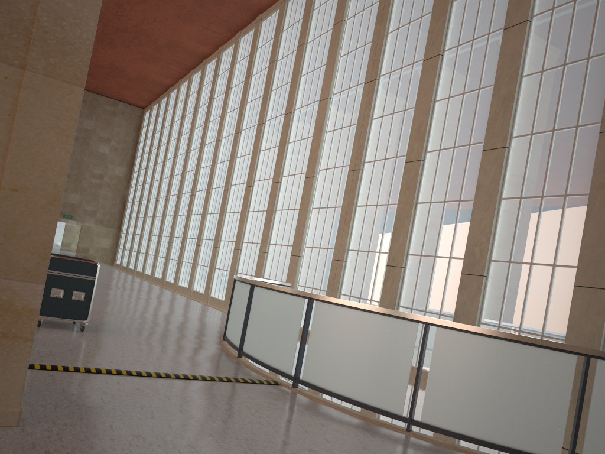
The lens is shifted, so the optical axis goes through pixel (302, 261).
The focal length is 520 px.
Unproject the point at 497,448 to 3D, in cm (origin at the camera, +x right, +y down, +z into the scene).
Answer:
(272, 262, 729)

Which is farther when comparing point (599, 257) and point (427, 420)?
point (599, 257)

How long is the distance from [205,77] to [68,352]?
34686 millimetres

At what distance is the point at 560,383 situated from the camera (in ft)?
23.5

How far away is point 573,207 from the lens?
1215cm

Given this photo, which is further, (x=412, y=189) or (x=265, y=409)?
(x=412, y=189)

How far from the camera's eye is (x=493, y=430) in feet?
24.1

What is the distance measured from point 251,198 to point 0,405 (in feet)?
77.3

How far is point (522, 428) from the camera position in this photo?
7.23 m

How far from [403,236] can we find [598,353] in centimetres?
1007

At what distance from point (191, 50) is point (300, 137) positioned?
1944 centimetres

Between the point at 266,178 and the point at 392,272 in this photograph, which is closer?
the point at 392,272

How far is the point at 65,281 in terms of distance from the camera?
11.1 metres

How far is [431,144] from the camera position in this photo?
16.7 metres

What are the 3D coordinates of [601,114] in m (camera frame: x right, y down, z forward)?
(6.85, -3.36, 11.97)

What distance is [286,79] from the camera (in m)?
27.1

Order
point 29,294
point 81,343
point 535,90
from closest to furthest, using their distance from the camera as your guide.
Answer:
point 29,294, point 81,343, point 535,90

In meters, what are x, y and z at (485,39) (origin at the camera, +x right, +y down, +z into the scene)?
(5.43, -6.55, 15.49)

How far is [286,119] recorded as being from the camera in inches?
1024

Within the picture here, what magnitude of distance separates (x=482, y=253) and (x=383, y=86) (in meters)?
8.66

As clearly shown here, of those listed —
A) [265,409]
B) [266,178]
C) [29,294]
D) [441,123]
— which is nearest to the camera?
[29,294]

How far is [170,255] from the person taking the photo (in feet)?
130

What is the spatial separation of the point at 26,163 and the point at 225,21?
104ft
